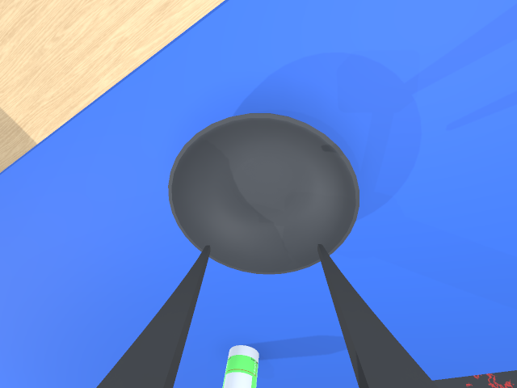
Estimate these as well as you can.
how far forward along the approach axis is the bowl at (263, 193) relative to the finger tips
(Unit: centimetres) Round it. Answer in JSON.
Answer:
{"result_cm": 8}
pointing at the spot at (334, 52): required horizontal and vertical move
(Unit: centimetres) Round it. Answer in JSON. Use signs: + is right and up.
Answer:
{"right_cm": 5, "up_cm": 13}
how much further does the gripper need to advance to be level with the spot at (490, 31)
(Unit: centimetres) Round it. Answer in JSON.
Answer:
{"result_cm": 6}
